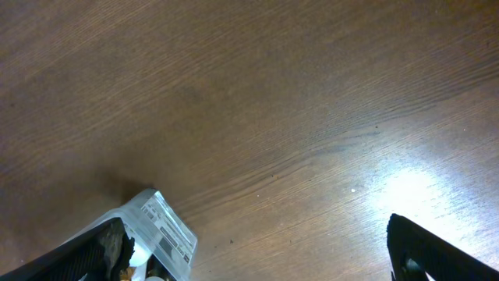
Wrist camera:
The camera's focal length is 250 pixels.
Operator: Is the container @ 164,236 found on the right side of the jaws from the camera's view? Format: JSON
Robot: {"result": false}
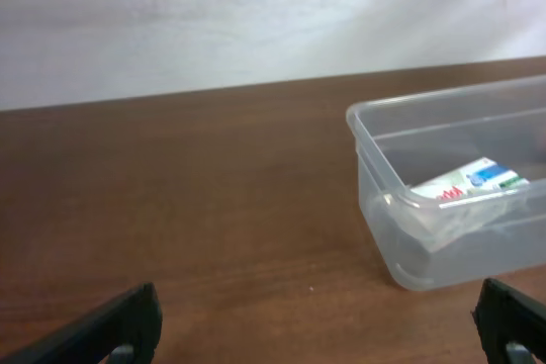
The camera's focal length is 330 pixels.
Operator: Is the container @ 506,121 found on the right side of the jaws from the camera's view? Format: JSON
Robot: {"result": true}
